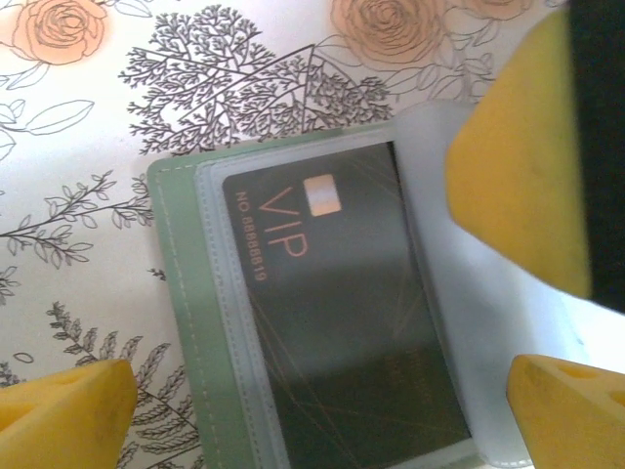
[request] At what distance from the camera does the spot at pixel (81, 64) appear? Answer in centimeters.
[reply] Close to 11.7 cm.
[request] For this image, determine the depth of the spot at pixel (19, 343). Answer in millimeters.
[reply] About 104 mm.
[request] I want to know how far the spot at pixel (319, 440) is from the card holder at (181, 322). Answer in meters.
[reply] I'd say 0.047 m.
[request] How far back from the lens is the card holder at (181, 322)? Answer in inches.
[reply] 4.0 in or so.
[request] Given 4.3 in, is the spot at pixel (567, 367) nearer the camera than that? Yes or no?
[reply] yes
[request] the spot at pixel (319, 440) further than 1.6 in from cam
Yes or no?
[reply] yes
